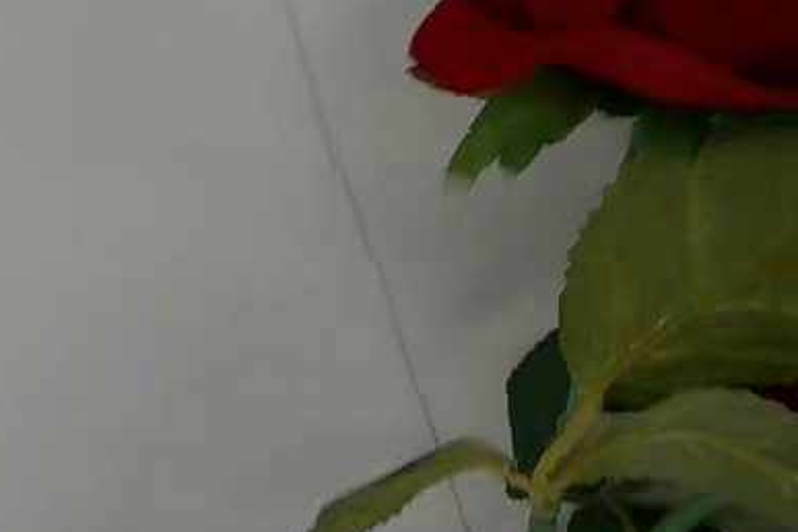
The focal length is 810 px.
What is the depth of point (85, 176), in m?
0.227
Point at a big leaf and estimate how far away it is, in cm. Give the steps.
Position in the image: (685, 264)
Edges: (679, 124), (679, 388)
Span in pixels = 388 - 124 = 264 px
True span ≈ 3.7 cm
Distance = focal length * true span / span in pixels = 810 * 3.7 / 264 = 11.4 cm
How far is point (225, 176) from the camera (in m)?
0.206
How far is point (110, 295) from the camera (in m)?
0.237
